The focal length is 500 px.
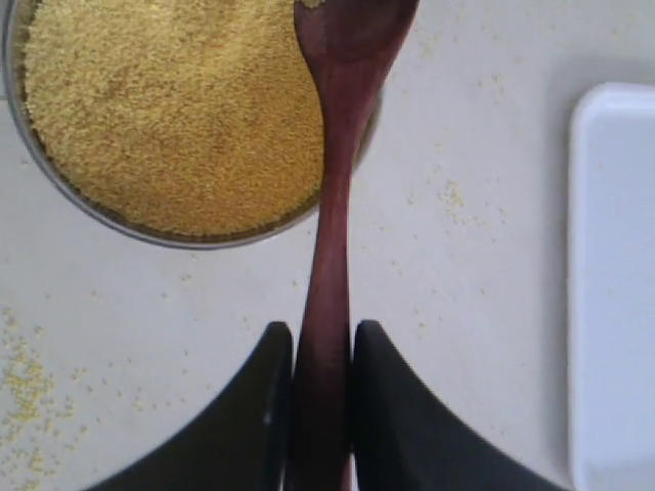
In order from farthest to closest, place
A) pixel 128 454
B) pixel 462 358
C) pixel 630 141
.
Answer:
pixel 630 141 → pixel 462 358 → pixel 128 454

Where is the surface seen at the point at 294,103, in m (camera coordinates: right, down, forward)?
(-0.013, -0.052, 0.219)

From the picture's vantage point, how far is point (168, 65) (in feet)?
0.68

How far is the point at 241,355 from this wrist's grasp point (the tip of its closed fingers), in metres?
0.15

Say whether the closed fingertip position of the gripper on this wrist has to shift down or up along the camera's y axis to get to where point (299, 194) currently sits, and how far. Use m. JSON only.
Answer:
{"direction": "up", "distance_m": 0.044}

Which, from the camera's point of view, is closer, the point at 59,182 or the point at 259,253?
the point at 59,182

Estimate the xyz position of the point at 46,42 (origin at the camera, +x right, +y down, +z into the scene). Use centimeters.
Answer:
(-10.2, -6.6, 18.7)

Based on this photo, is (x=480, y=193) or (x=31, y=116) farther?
(x=480, y=193)

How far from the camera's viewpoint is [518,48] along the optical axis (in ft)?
0.99

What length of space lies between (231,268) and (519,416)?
19.0 centimetres

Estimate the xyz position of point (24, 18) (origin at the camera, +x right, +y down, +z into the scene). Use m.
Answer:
(-0.108, -0.074, 0.183)

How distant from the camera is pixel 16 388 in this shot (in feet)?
0.76

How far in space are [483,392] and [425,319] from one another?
0.06 meters

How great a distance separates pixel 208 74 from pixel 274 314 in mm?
123

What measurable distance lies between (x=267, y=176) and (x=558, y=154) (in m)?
0.19

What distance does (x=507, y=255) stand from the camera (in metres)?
0.30

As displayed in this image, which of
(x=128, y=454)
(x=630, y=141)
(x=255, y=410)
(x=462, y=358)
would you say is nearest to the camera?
(x=255, y=410)

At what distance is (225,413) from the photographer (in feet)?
0.26

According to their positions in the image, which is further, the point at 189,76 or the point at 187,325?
the point at 187,325

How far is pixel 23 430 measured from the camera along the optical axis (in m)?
0.23

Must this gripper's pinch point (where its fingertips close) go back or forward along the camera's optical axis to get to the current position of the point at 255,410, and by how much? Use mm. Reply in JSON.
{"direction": "back", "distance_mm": 41}

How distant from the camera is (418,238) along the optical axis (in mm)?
284

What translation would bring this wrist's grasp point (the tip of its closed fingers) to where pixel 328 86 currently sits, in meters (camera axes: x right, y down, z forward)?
(0.001, -0.065, 0.001)

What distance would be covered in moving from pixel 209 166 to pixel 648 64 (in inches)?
11.55

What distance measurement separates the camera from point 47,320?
234 millimetres

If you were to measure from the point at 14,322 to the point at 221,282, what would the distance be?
0.304ft

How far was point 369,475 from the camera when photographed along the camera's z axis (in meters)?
0.08
